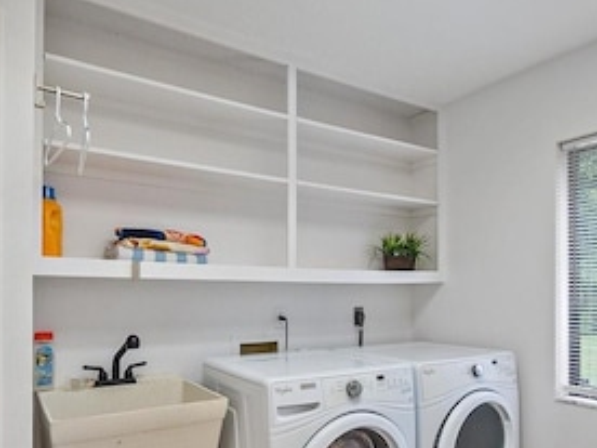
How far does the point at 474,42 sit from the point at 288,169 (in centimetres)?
103

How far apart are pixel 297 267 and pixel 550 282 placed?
4.14ft

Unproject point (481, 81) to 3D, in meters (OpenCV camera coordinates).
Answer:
(1.01, -0.74, 2.69)

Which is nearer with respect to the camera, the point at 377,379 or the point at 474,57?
the point at 377,379

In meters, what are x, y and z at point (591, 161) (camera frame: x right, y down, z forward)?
(1.40, -0.28, 2.24)

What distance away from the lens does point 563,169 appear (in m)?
2.32

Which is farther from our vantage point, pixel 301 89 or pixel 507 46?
pixel 301 89

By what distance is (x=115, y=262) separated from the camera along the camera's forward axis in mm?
1941

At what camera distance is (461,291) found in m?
2.71

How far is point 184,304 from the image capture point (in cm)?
235

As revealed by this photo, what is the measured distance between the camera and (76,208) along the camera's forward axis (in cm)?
220

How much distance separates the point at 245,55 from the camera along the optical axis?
2.51 meters

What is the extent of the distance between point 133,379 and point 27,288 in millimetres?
790

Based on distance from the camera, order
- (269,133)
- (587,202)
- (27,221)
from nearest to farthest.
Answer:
(27,221), (587,202), (269,133)

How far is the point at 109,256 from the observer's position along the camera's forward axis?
219 centimetres

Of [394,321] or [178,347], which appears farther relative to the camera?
[394,321]

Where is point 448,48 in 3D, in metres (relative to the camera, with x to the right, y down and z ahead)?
(0.73, -0.79, 2.38)

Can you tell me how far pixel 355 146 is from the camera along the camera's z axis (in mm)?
2910

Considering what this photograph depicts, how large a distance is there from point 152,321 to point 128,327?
105 mm

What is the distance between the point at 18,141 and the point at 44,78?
2.30ft

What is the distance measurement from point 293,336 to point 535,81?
71.3 inches

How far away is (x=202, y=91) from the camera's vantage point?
2561 mm

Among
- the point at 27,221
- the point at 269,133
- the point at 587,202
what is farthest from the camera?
the point at 269,133
